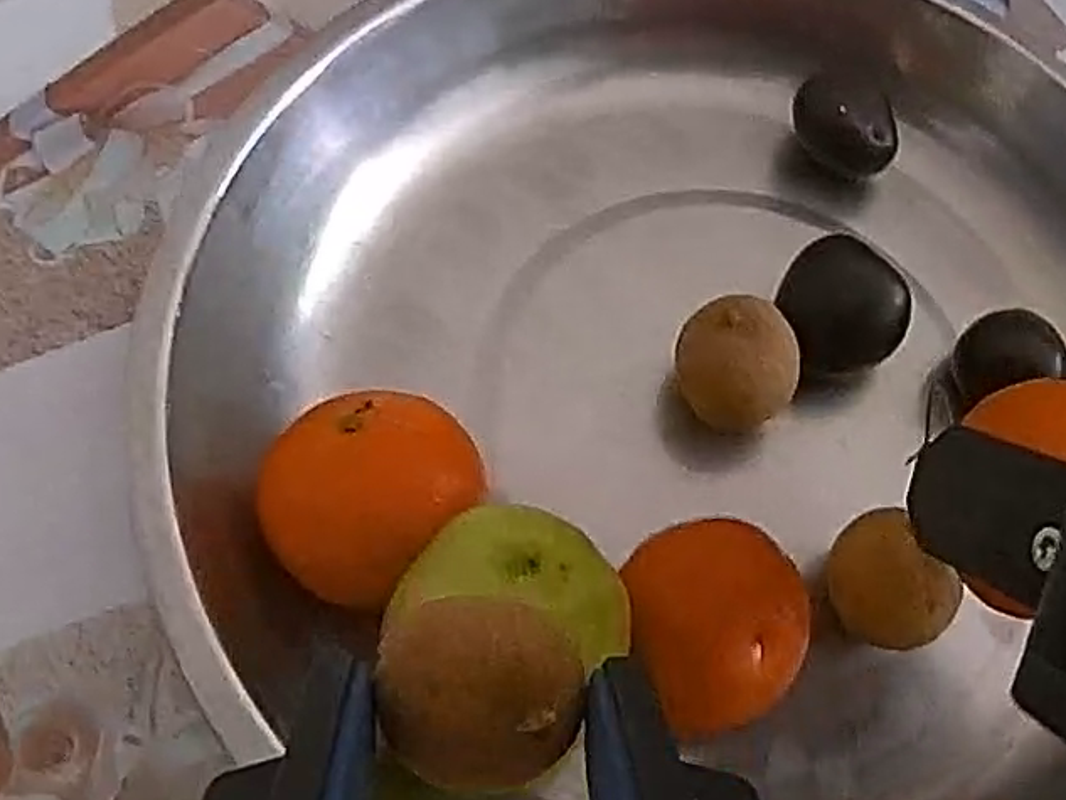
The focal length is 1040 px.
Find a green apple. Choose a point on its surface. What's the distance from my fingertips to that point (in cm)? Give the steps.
Where the fingertips would meet: at (465, 680), depth ≈ 13.1 cm
Green apple: at (501, 551), depth ≈ 14.8 cm
Ahead = object depth − fingertip depth = 14.8 − 13.1 = 1.7 cm
Right of the fingertips ≈ 0.5 cm
Down from the fingertips ≈ -1.5 cm
Straight-line distance = √(ahead² + right² + down²) = √(1.7² + 0.5² + (-1.5)²) = 2.3 cm
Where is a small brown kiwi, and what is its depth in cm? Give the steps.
Location: (735, 354)
Edge pixels: (697, 309), (776, 415)
Apparent size = √((776 − 697)² + (415 − 309)²) = 132 px
True size ≈ 2.5 cm
Distance = focal length × true size / apparent size = 1040 × 2.5 / 132 = 19.7 cm
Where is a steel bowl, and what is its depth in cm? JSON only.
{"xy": [492, 194], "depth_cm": 23.2}
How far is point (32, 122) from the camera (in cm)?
24.6
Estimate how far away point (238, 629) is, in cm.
16.7
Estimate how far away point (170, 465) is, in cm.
17.3
